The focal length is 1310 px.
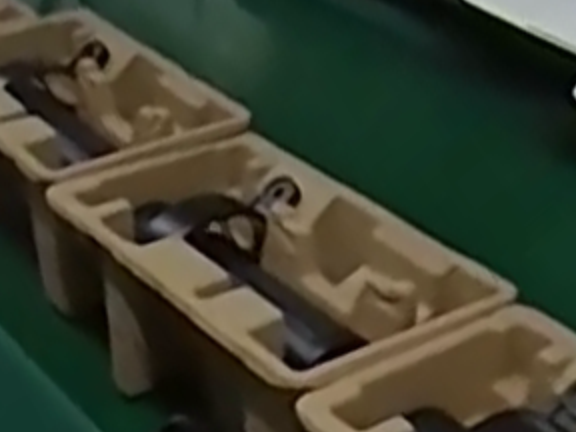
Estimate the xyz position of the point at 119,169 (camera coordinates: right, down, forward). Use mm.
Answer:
(-97, -27, 751)

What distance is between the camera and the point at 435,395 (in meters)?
0.620

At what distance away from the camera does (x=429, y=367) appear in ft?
2.026

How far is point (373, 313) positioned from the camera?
26.14 inches

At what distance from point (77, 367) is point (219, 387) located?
0.246 m

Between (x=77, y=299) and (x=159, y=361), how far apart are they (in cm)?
9.9

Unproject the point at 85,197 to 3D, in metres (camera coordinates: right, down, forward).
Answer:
(-0.113, -0.011, 0.726)

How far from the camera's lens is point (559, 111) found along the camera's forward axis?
1.059m

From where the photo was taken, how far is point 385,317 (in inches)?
25.94

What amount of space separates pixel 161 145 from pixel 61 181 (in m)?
0.070

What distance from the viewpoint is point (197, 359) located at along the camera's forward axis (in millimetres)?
697

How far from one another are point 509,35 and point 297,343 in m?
0.526

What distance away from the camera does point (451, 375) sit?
625 mm

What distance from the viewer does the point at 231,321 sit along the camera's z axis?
0.620 m

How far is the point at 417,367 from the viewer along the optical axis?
61.3 centimetres

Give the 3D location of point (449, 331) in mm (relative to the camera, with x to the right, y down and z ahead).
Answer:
(75, 55, 632)
